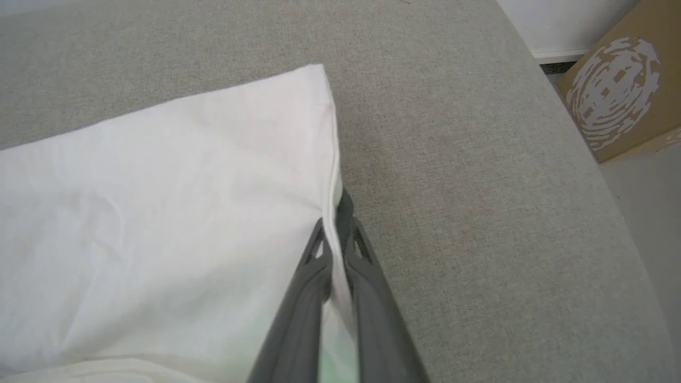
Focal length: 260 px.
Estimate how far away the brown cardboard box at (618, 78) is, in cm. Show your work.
True size ≈ 28.6 cm
Opposite edges: (618, 22), (618, 160)
Apparent size = 160 - 22 = 138 px
Depth = focal length × true size / apparent size = 260 × 28.6 / 138 = 53.9 cm
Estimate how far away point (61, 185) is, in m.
0.151
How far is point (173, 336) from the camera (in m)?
0.132
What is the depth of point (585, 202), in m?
0.182
